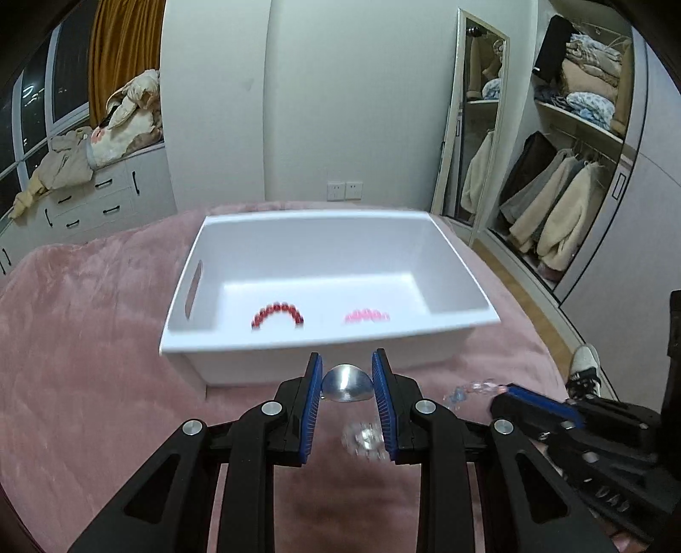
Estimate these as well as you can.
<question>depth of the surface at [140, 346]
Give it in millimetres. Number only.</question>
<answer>252</answer>
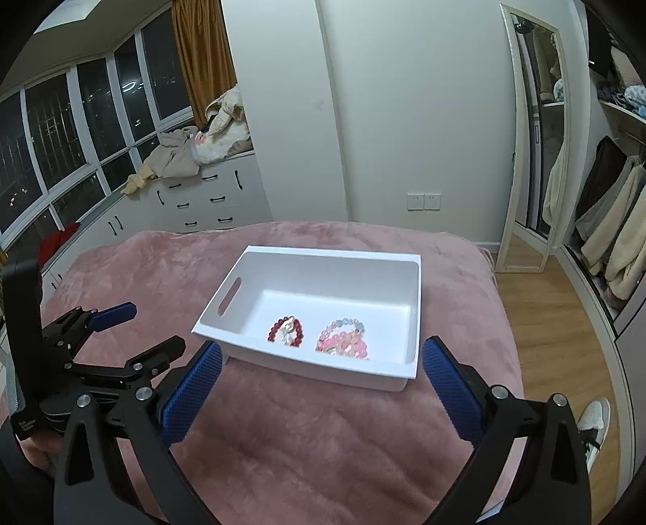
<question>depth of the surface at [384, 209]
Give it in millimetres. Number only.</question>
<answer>1233</answer>
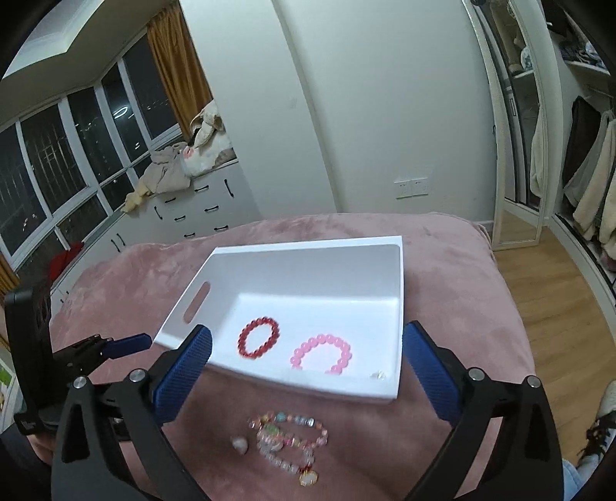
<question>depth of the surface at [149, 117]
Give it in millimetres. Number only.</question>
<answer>1710</answer>
